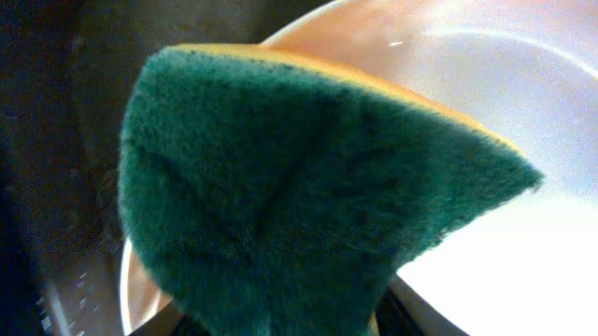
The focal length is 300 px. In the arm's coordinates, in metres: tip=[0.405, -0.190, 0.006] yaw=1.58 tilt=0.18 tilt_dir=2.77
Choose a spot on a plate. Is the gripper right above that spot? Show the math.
Plate: pixel (533, 122)
Where the gripper would land: (294, 254)
Error right in the image ≈ 0.077 m
Error up in the image ≈ 0.046 m
Image right, in the arm's axes = (cos(yaw), sin(yaw)) = (cos(1.58), sin(1.58)) = (-0.009, 1.000)
Image up, in the arm's axes = (-sin(yaw), cos(yaw)) = (-1.000, -0.009)
Move = error right × image right + error up × image up = 0.077 × (-0.009, 1.000) + 0.046 × (-1.000, -0.009) = (-0.047, 0.077) m
New position = tip + move = (0.405, -0.190) + (-0.047, 0.077) = (0.358, -0.113) m
Length of the move = √((-0.047)² + 0.077²) = 0.090 m
Lined up (within 0.02 m)? 0.090 ≥ 0.02, so no
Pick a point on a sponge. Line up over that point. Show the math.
Sponge: pixel (299, 188)
Where the gripper would land: (294, 254)
Error right in the image ≈ -0.001 m
Error up in the image ≈ 0.034 m
Image right, in the arm's axes = (cos(yaw), sin(yaw)) = (cos(1.58), sin(1.58)) = (-0.009, 1.000)
Image up, in the arm's axes = (-sin(yaw), cos(yaw)) = (-1.000, -0.009)
Move = error right × image right + error up × image up = -0.001 × (-0.009, 1.000) + 0.034 × (-1.000, -0.009) = (-0.034, -0.001) m
New position = tip + move = (0.405, -0.190) + (-0.034, -0.001) = (0.371, -0.191) m
Length of the move = √((-0.034)² + (-0.001)²) = 0.034 m
Lined up before moving (within 0.02 m)? 0.034 ≥ 0.02, so no
